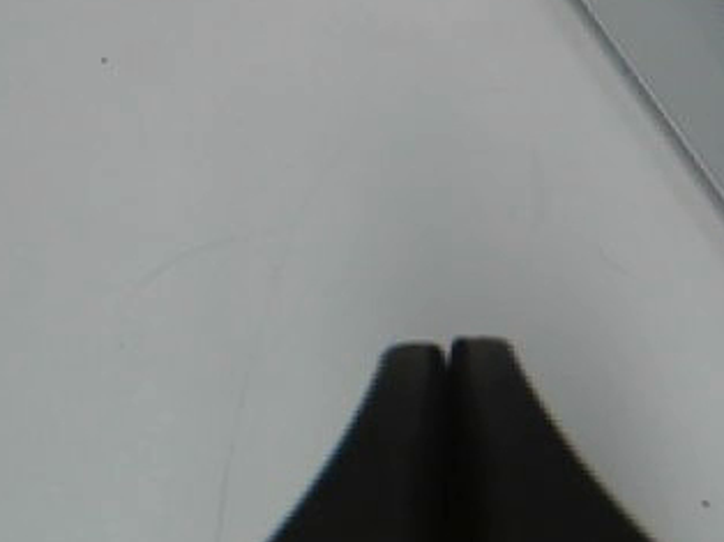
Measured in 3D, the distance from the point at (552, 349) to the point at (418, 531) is eleven inches.
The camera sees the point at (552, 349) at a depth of fourteen inches.
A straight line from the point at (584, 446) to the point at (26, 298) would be seven inches long.
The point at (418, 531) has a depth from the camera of three inches.
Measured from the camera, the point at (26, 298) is fourteen inches away.
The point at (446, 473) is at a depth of four inches.
